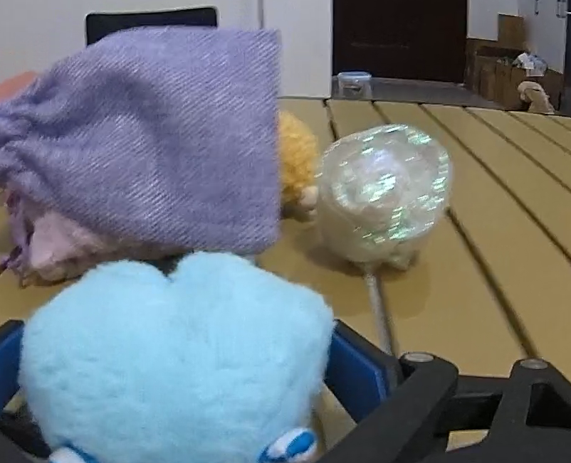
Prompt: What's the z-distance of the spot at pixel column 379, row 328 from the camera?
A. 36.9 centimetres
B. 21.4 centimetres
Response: B. 21.4 centimetres

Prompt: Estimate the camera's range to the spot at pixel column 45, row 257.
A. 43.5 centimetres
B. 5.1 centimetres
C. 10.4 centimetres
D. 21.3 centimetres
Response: D. 21.3 centimetres

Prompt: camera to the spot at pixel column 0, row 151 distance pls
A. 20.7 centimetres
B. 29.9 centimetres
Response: A. 20.7 centimetres

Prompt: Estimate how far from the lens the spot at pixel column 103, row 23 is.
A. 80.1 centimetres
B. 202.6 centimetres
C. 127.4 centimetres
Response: C. 127.4 centimetres

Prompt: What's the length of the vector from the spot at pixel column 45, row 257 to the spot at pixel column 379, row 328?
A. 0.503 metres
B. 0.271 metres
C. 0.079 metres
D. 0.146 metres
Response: D. 0.146 metres

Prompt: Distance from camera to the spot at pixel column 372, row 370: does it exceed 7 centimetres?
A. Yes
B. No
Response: A. Yes

